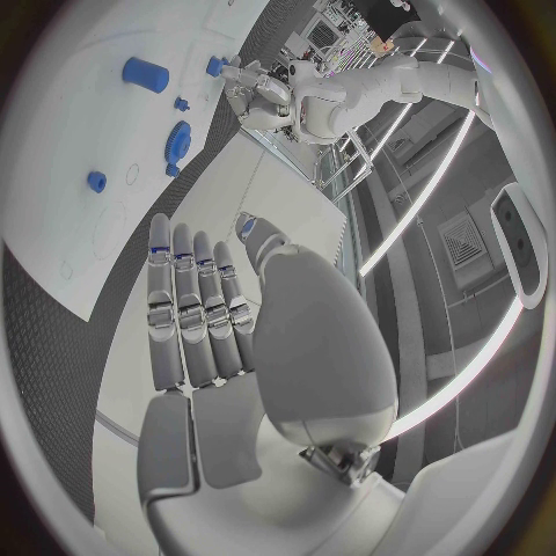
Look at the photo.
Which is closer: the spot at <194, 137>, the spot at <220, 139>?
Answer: The spot at <194, 137>.
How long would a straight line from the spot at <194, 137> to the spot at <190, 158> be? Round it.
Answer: 5 cm.
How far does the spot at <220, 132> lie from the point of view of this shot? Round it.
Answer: 40 cm.
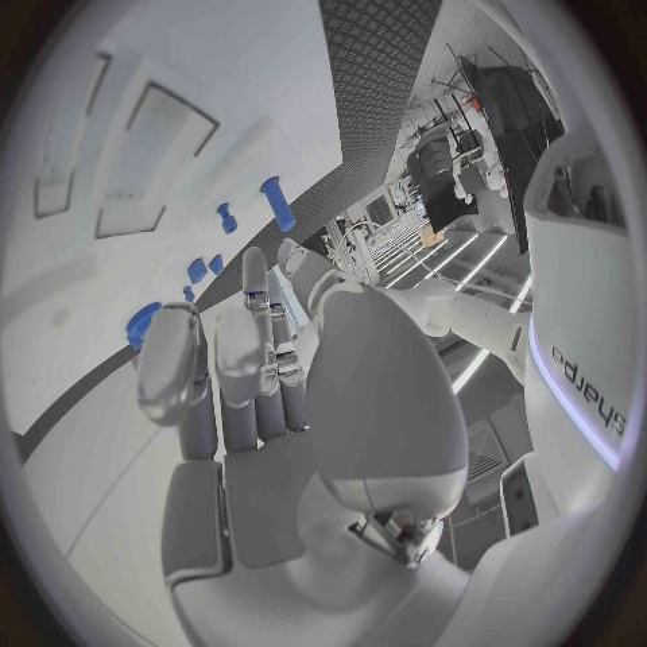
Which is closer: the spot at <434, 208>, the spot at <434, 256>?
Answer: The spot at <434, 208>.
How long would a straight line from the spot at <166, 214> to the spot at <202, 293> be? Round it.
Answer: 29 cm.
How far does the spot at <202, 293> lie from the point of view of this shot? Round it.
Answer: 35 cm.
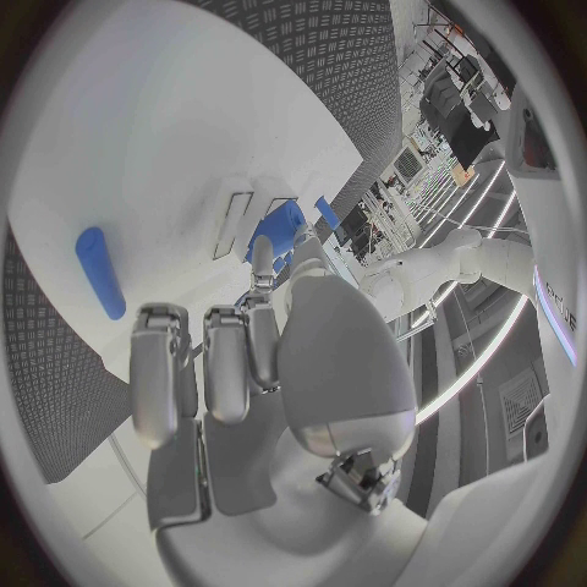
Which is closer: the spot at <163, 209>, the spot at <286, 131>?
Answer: The spot at <163, 209>.
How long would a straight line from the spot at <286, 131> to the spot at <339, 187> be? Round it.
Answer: 21 cm.
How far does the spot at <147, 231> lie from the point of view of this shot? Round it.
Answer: 7 cm.
